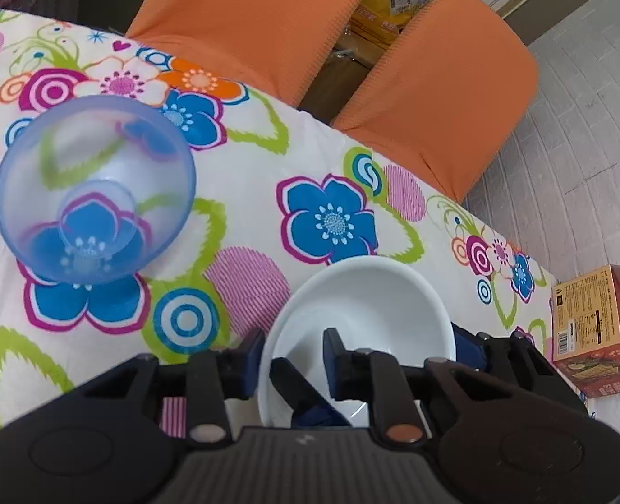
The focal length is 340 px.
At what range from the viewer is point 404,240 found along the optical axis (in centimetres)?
27.4

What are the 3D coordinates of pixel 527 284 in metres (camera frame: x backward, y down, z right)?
(-0.375, 0.042, 0.287)

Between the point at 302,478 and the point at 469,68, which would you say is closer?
the point at 302,478

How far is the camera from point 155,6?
465mm

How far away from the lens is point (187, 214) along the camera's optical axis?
0.469ft

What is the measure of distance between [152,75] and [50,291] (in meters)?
0.169

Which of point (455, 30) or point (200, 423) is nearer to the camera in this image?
point (200, 423)

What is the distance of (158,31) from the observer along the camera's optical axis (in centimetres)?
51.1

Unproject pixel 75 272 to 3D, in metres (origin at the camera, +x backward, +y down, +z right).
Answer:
(-0.140, 0.010, -0.119)

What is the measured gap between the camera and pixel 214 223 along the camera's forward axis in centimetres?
19.5

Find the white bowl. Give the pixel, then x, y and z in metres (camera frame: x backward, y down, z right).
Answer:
[365, 297], at (-0.171, 0.023, 0.029)

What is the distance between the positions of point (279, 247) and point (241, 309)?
49 mm

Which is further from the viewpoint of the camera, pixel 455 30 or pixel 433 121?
pixel 433 121

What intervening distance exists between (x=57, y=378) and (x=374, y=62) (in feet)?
3.169

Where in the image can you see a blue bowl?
[95,188]

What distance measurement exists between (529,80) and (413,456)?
0.842 m

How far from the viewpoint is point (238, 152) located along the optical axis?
0.725 feet

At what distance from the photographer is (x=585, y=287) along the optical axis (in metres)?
0.357

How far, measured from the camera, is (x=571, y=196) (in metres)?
0.608
